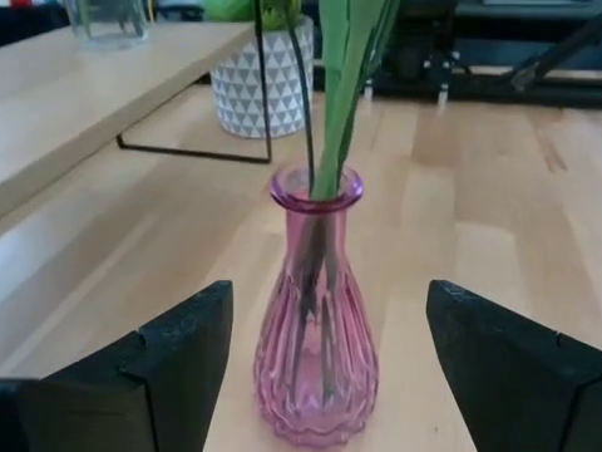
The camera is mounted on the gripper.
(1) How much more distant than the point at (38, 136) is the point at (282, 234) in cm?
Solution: About 17.7 centimeters.
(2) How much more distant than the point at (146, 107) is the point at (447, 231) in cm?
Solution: About 12.7 centimeters.
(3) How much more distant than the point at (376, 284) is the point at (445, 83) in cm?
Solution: About 28.5 centimeters.
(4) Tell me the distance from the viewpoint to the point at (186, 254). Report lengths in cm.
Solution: About 34.8 centimeters.
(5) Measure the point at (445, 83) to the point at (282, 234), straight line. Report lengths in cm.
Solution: About 39.0 centimeters.
